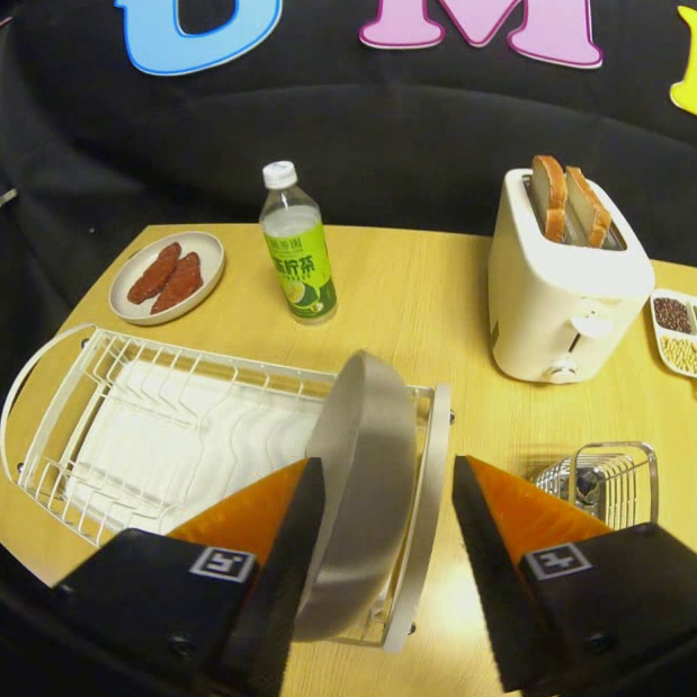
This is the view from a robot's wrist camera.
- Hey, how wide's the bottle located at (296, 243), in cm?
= 5
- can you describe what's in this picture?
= a two-fingered gripper reaches over a wooden table with a dish rack holding a grey pan or bowl, a drink bottle, a plate of reddish-brown food, a toaster with bread in it and a small wire basket, against a black cloth with colourful letters.
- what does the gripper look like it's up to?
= it seems to be putting a grey metallic dish into the dish rack or taking it out.
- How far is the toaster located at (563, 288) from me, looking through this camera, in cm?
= 25
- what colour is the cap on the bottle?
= white
